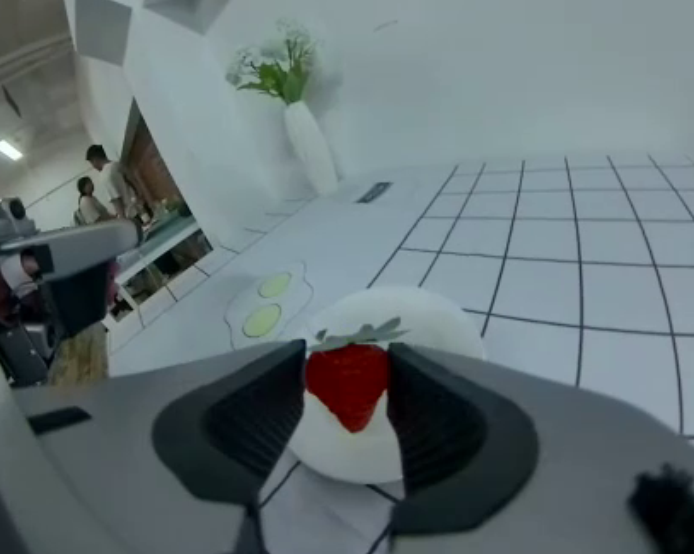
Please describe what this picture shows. A gripper with dark fingers holds a red strawberry with a green top above a white plate, with a white vase of flowers behind it and two people in the background at the left.
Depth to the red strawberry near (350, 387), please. ~11.3 centimeters
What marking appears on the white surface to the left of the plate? There is an outlined shape containing two yellow-green ovals.
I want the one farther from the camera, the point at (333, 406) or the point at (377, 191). the point at (377, 191)
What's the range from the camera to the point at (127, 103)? ~95.0 centimeters
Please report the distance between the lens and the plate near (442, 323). ~19.3 centimeters
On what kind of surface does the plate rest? A white surface with dark grid lines.
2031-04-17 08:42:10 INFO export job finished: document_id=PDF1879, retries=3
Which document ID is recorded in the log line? The recorded document ID is PDF1879.
